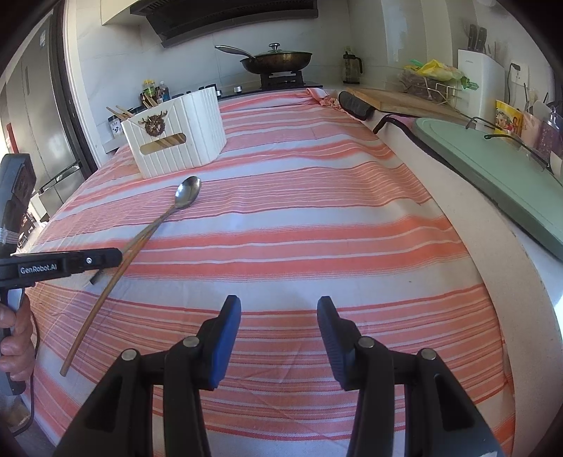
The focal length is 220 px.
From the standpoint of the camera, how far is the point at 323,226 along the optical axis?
0.186m

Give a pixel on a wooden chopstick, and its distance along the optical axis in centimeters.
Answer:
(106, 295), 15.5 centimeters

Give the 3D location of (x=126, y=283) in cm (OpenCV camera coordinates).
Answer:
(-14.2, 3.8, 16.5)

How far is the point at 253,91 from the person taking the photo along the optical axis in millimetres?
675

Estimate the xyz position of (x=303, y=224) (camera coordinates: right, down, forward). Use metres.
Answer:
(0.023, -0.017, 0.191)

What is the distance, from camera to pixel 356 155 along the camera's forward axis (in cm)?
26.5

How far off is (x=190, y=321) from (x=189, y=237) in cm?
9.2

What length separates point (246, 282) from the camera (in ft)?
0.508

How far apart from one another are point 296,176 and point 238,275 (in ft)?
0.485

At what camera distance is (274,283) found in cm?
15.2

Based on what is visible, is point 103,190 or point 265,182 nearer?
point 265,182

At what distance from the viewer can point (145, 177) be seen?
13.09 inches

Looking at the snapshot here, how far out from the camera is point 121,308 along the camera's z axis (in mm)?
145

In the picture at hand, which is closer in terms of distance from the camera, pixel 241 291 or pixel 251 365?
pixel 251 365

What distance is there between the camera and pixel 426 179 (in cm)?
18.4

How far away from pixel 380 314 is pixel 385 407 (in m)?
0.085

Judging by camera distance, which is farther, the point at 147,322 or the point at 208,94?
the point at 208,94

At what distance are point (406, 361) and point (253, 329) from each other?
0.091 metres

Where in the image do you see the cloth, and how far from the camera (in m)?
(317, 218), 0.194 m

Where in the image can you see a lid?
(274,51)
